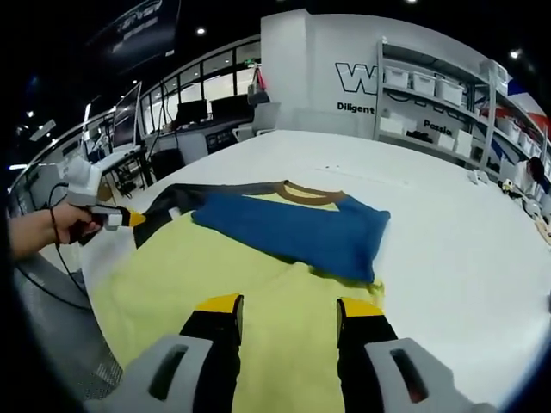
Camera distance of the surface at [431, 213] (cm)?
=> It's about 29.7 cm away.
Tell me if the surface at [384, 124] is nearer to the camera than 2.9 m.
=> Yes
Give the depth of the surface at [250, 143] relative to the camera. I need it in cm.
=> Maybe 78.9 cm.
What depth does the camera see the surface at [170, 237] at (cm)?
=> That's 25.5 cm.
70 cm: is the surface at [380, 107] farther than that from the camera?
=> Yes
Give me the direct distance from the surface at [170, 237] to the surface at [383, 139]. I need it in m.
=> Around 2.416 m, point to point.
